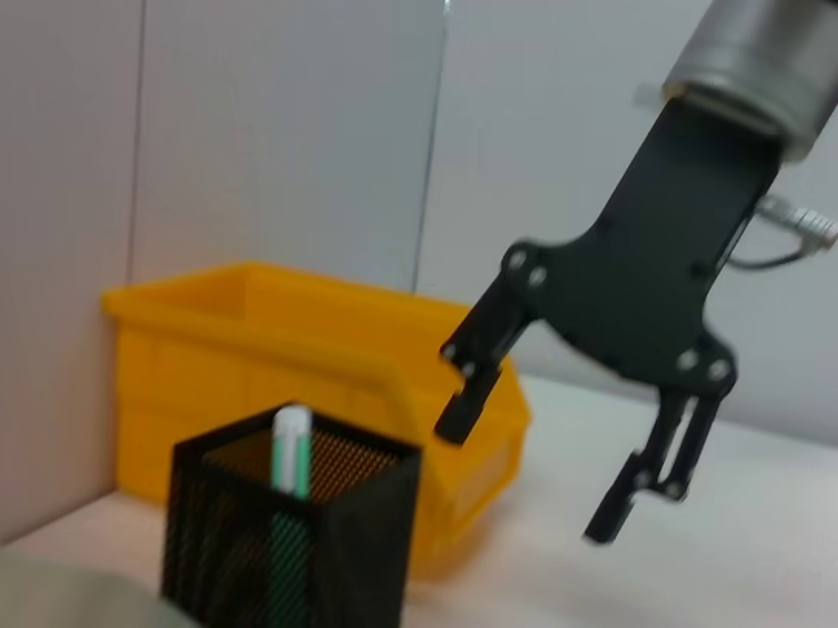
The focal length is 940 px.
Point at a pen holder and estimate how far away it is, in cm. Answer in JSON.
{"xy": [263, 557], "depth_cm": 33.7}
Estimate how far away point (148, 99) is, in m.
0.528
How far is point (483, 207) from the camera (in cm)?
88.3
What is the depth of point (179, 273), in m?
0.581
